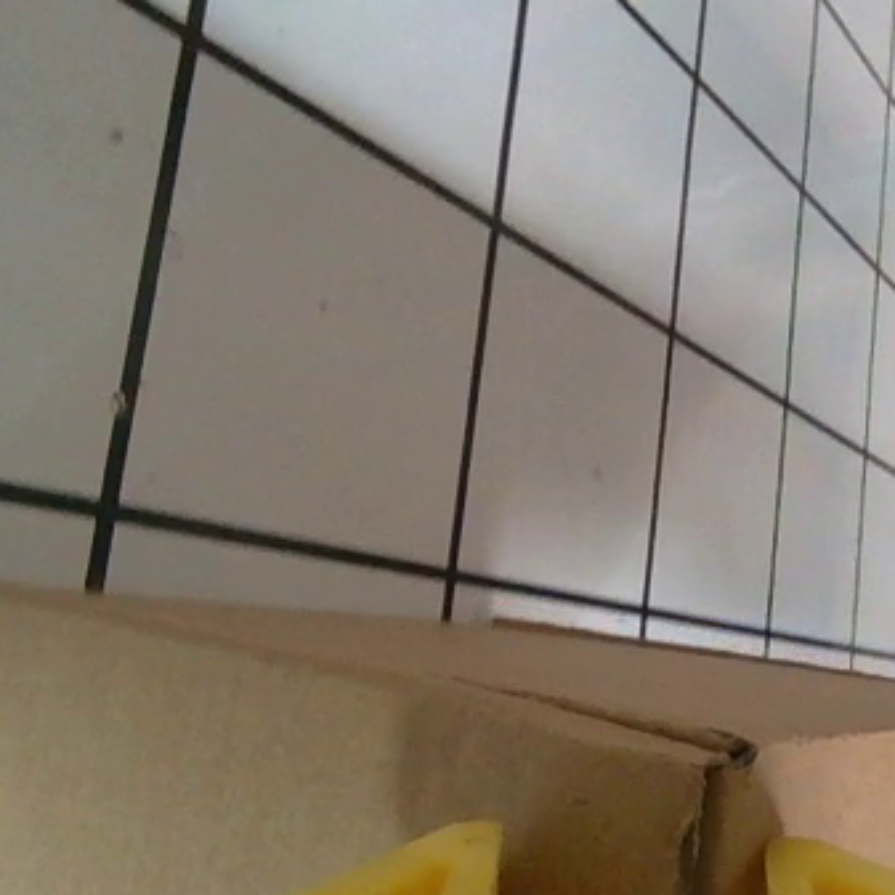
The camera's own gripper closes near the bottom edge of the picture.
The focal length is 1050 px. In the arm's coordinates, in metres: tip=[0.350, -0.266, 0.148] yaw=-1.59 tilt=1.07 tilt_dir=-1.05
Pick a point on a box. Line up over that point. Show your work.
Box: at (102, 776)
Going straight down, the gripper lands at: (111, 770)
Gap right in the picture ≈ -0.004 m
Gap up in the picture ≈ 0.001 m
Picture right, in the arm's axes = (cos(yaw), sin(yaw)) = (cos(-1.59), sin(-1.59)) = (-0.019, -1.000)
Picture up, in the arm's axes = (-sin(yaw), cos(yaw)) = (1.000, -0.019)
Move = gap right × picture right + gap up × picture up = -0.004 × (-0.019, -1.000) + 0.001 × (1.000, -0.019) = (0.001, 0.004) m
Goal = tip + move = (0.350, -0.266) + (0.001, 0.004) = (0.351, -0.262) m
Distance to move = √(0.001² + 0.004²) = 0.004 m
Lined up to begin with (within 0.02 m)? 0.004 < 0.02, so yes
